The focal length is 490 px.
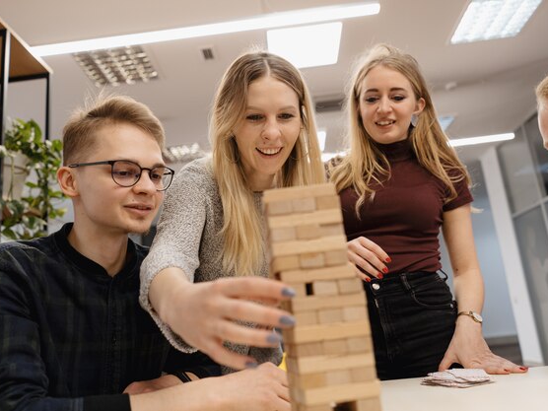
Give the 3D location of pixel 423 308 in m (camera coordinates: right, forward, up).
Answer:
(0.44, 1.47, -0.31)

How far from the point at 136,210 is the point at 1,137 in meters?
1.85

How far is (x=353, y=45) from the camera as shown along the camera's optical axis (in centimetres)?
452

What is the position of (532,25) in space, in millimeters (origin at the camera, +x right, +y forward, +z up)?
(2375, 4555, 1657)

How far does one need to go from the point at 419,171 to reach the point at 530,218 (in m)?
6.62

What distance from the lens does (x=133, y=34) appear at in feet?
10.6

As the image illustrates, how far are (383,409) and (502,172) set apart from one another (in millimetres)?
8107

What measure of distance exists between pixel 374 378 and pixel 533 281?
8002 mm

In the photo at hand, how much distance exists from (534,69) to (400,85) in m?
4.57

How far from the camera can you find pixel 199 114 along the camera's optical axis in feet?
18.8

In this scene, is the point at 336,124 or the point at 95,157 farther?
the point at 336,124

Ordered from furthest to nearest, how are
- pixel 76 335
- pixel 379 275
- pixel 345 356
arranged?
pixel 379 275 > pixel 76 335 > pixel 345 356

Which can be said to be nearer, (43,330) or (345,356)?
(345,356)

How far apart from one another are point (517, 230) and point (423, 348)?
7290mm

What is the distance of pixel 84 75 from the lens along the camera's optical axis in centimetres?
456

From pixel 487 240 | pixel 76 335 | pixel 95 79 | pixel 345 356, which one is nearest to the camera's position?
pixel 345 356

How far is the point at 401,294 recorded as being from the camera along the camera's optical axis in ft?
4.85

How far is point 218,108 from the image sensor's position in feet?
4.30

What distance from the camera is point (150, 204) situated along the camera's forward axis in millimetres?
1186

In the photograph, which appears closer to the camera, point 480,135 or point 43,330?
point 43,330

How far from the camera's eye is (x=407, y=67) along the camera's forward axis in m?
1.78

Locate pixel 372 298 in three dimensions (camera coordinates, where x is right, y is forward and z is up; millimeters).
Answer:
(295, 1481, -279)

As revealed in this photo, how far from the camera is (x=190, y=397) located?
35.4 inches
